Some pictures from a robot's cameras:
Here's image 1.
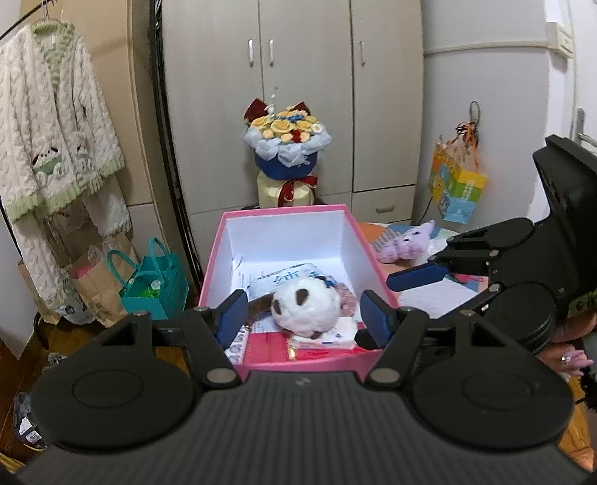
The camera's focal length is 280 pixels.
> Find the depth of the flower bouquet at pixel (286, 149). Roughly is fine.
77 centimeters
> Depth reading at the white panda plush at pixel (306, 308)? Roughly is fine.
31 centimeters
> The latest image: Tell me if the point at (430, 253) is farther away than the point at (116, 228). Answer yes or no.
no
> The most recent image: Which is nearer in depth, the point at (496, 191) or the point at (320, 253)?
the point at (320, 253)
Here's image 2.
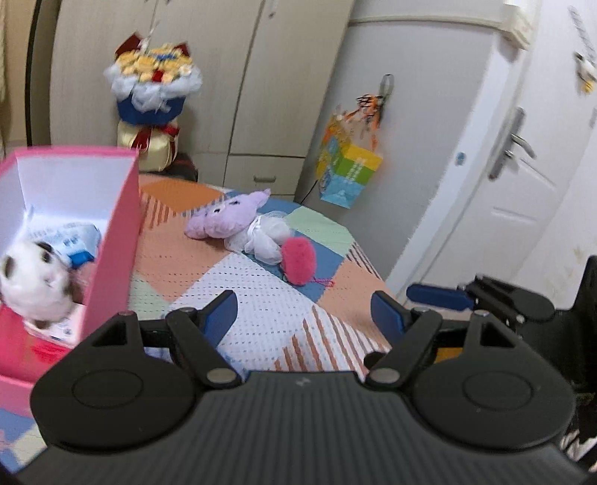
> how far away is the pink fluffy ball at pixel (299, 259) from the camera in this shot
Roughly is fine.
34 centimeters
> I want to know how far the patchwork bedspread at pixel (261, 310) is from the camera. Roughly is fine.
31 centimeters
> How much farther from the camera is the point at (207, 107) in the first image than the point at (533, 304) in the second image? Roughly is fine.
75 centimeters
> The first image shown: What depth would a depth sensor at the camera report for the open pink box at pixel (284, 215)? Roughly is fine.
47 centimeters
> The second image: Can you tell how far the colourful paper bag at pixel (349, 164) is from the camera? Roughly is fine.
76 centimeters
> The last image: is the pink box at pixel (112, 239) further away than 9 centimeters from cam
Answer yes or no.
yes
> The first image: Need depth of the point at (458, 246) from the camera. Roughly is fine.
21 centimeters
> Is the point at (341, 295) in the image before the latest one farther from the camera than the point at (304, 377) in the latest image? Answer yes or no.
yes
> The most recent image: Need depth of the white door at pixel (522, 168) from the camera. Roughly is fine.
67 centimeters
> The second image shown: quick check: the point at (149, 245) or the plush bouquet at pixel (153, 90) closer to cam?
the point at (149, 245)
